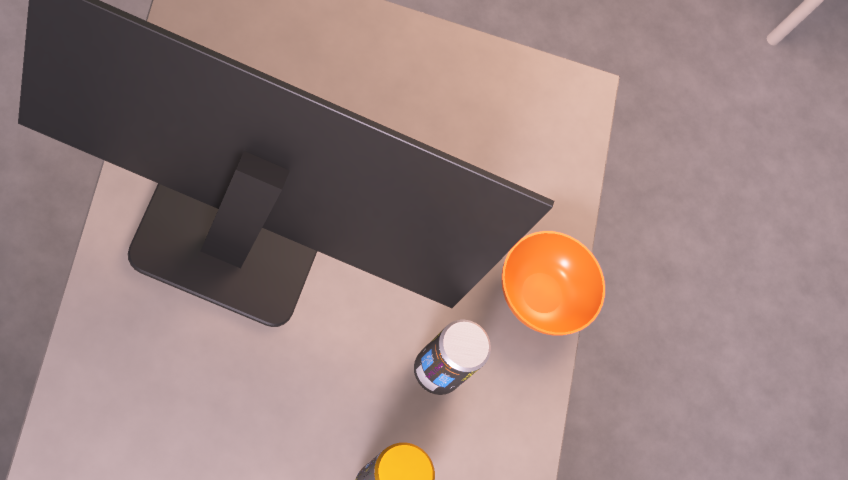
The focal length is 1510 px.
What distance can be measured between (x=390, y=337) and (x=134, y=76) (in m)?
0.526

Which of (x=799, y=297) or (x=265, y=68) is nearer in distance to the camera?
(x=265, y=68)

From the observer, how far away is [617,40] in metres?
3.197

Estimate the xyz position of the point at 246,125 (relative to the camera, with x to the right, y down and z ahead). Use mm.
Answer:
(-190, -122, 1618)

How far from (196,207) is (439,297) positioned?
0.333 meters

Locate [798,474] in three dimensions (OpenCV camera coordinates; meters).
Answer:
(0.734, 0.460, 2.966)

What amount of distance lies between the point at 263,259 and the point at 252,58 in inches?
11.35

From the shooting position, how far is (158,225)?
189.8cm

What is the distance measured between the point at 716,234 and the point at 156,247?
5.024 feet

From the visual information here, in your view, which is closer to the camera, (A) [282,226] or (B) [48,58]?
(B) [48,58]

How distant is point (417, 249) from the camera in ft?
5.763

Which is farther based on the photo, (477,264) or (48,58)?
(477,264)

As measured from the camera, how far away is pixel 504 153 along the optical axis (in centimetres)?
208.5

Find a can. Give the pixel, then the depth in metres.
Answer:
(452,357), 1.827 metres

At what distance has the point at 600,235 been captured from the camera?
119.08 inches

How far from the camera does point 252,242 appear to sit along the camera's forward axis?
71.80 inches

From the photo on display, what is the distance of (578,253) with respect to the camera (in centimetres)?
202.4

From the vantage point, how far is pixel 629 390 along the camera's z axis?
2.926 metres
